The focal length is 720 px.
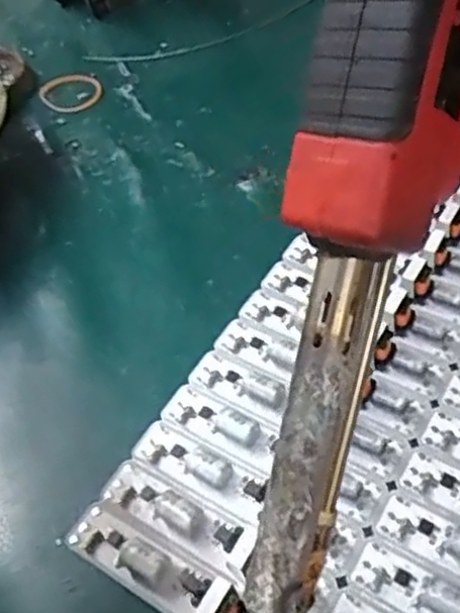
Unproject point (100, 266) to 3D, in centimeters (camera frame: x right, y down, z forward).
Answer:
(-5.0, -1.6, 28.7)

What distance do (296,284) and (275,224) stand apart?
0.109 feet

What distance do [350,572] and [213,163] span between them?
0.180 metres

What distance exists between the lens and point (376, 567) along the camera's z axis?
19.9 centimetres

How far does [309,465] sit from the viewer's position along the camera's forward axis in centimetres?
16.3

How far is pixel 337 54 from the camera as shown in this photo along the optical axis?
0.479 ft

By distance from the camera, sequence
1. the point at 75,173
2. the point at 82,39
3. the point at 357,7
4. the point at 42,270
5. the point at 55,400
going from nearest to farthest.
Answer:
the point at 357,7 → the point at 55,400 → the point at 42,270 → the point at 75,173 → the point at 82,39

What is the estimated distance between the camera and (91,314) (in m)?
0.273

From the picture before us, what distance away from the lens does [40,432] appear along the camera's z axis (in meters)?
0.247

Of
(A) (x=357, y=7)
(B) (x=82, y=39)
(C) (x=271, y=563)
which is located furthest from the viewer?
(B) (x=82, y=39)

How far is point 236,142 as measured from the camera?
31.8cm

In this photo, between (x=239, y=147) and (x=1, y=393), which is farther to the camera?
(x=239, y=147)

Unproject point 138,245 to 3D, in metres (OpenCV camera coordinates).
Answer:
(-0.036, -0.025, 0.290)

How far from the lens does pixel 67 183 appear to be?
12.78 inches

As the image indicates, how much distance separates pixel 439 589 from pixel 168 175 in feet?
0.653

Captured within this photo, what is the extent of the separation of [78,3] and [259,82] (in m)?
0.150

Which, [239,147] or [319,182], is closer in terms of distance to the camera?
[319,182]

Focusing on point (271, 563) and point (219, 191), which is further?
point (219, 191)

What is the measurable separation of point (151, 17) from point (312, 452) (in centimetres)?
31.8

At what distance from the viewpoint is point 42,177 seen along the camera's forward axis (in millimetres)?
339

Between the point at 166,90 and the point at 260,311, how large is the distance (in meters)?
0.154

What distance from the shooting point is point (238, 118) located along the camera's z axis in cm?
33.1

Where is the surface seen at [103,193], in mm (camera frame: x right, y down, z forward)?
(-54, -49, 313)
